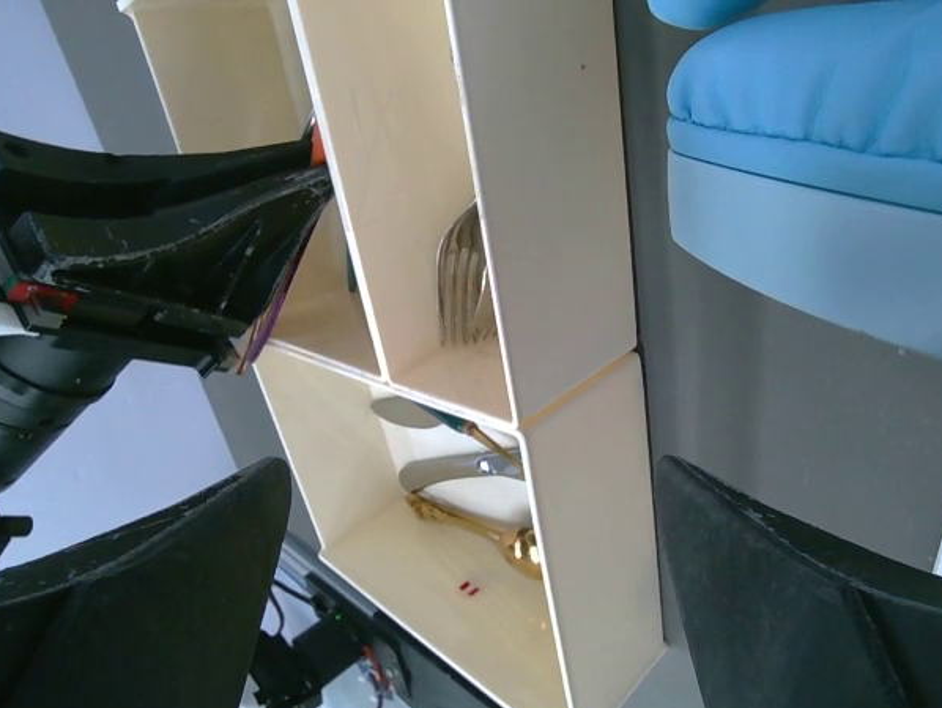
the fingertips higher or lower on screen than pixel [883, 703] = higher
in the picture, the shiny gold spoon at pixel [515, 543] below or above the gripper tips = below
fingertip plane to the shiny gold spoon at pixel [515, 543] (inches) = 2.9
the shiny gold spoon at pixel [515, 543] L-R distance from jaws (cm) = 2.1 to the right
